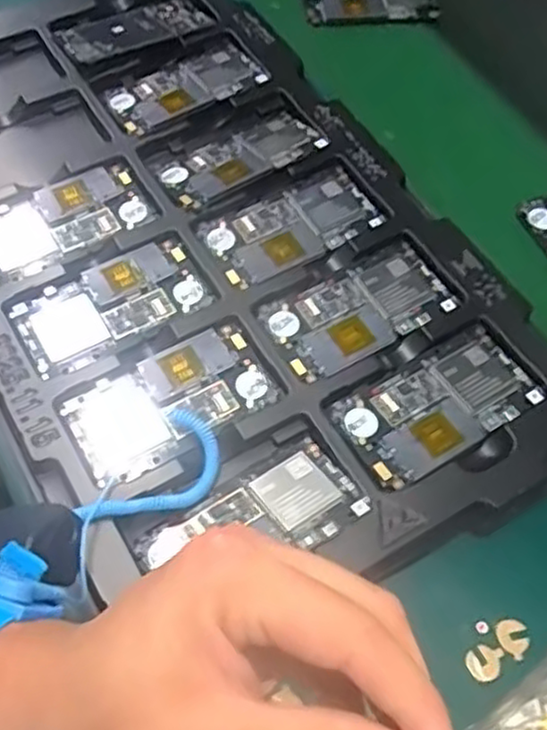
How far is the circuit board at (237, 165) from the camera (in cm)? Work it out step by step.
Edges: (163, 189), (302, 120)
Actual span ≈ 11.6 cm
Apparent span = √((302 - 163)² + (189 - 120)²) = 155 px
Focal length ≈ 720 px
Distance = focal length · actual span / apparent span = 720 · 11.6 / 155 = 53.9 cm
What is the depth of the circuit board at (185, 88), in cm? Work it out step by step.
Edges: (113, 116), (251, 58)
Actual span ≈ 12.0 cm
Apparent span = √((251 - 113)² + (116 - 58)²) = 150 px
Distance = focal length · actual span / apparent span = 720 · 12.0 / 150 = 57.6 cm
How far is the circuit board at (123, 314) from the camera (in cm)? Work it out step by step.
Edges: (23, 348), (194, 262)
Actual span ≈ 12.8 cm
Apparent span = √((194 - 23)² + (348 - 262)²) = 191 px
Distance = focal length · actual span / apparent span = 720 · 12.8 / 191 = 48.3 cm
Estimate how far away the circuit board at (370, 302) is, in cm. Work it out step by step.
Edges: (280, 353), (438, 274)
Actual span ≈ 11.8 cm
Apparent span = √((438 - 280)² + (353 - 274)²) = 177 px
Distance = focal length · actual span / apparent span = 720 · 11.8 / 177 = 48.0 cm
